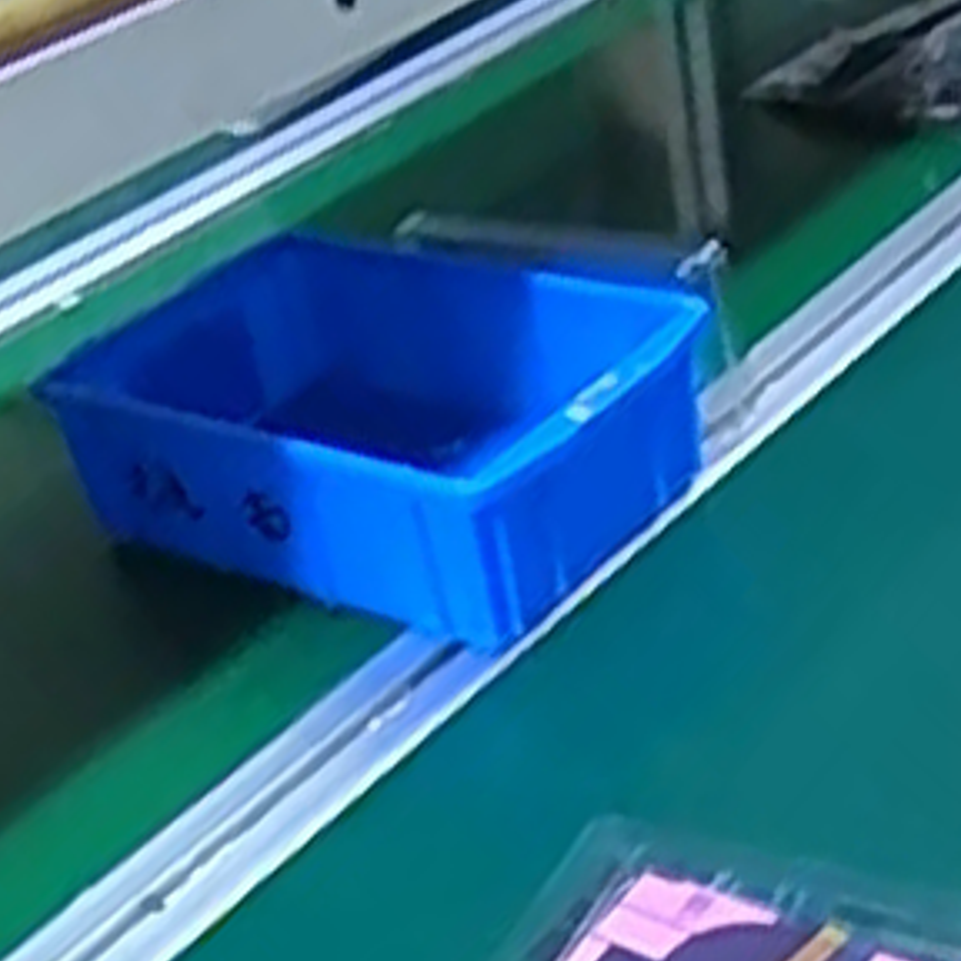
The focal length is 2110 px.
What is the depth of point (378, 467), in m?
0.692
